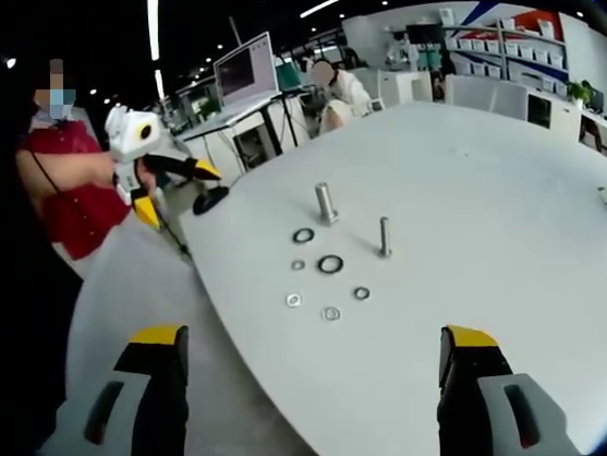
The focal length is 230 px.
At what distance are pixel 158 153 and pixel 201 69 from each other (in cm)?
491.8

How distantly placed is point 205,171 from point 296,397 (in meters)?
0.331

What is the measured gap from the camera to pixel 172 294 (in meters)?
0.301

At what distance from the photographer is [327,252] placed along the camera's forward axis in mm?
320

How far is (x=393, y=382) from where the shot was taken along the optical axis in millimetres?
163

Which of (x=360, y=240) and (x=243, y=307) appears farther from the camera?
(x=360, y=240)

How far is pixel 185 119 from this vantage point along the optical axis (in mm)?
3693

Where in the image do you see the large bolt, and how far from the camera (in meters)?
(324, 200), 0.339 meters

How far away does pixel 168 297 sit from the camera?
291 mm

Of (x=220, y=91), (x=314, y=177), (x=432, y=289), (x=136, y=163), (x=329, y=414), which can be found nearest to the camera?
(x=329, y=414)

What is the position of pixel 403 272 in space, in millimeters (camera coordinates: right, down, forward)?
(120, 53, 256)

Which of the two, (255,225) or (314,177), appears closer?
(255,225)

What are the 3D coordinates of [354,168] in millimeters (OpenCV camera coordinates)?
(114, -132, 495)

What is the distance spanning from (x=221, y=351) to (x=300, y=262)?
0.160 m

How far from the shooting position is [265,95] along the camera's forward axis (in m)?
0.696

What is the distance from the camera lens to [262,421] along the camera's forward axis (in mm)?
160

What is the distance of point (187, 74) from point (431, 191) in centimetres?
512.4

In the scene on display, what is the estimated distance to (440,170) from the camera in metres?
0.406

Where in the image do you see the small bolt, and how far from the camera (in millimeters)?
[385,235], 262 millimeters
